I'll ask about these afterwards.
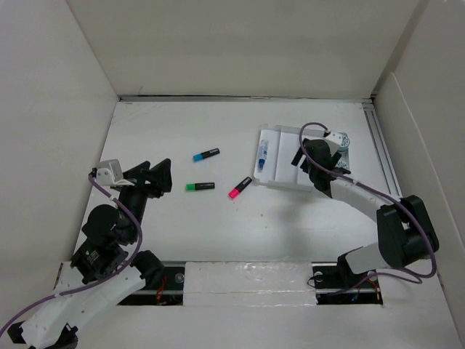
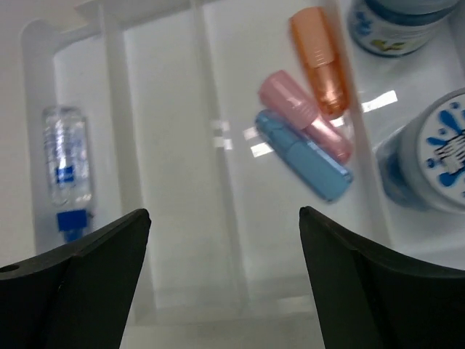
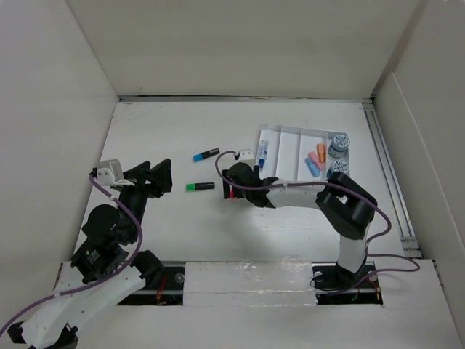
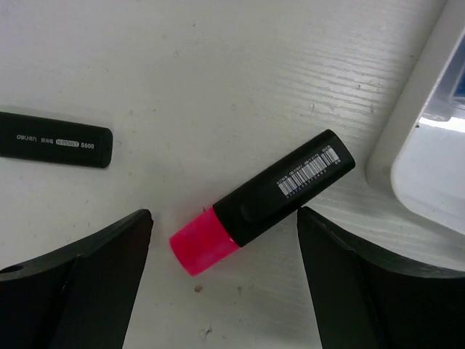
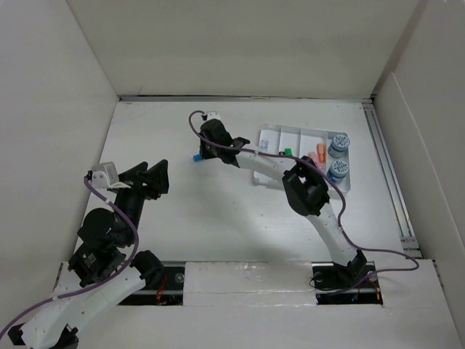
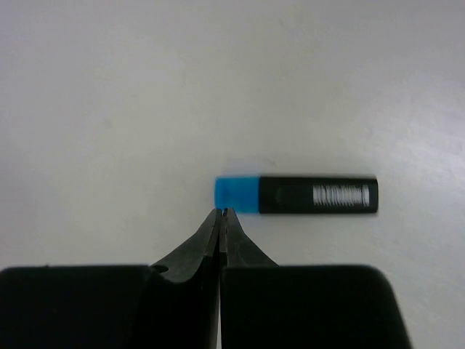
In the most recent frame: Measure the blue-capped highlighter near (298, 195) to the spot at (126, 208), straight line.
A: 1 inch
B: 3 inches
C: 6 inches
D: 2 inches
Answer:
C
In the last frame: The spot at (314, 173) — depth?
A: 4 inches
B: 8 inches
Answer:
B
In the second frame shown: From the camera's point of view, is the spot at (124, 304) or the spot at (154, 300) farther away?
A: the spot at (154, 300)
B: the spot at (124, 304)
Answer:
A
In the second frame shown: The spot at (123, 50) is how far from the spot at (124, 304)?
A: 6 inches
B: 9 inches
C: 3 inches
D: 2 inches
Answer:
B
